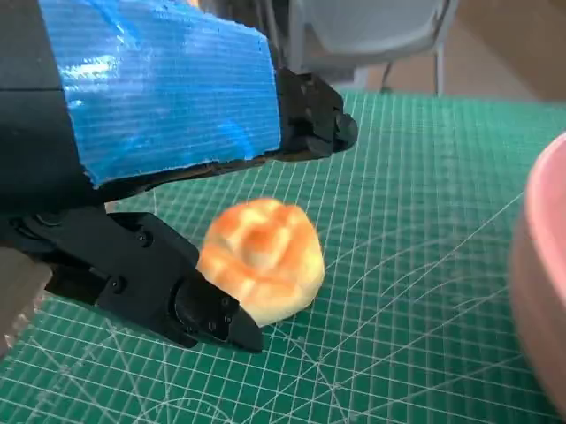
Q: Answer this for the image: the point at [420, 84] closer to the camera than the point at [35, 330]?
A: No
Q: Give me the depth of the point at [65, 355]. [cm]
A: I'd say 20.1 cm.
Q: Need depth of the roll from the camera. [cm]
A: That's 18.7 cm.
